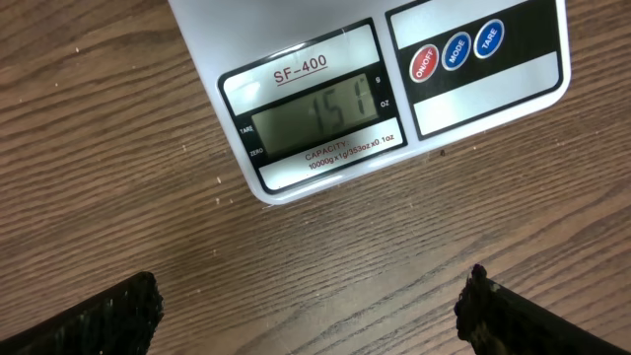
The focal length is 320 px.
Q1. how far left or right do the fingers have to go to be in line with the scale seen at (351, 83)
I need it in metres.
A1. right 0.015 metres

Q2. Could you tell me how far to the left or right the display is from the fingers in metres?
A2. right 0.002 metres

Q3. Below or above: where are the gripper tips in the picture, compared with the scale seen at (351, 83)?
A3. below

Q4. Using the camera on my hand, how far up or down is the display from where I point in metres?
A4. up 0.036 metres

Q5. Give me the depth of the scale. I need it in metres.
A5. around 0.135 metres

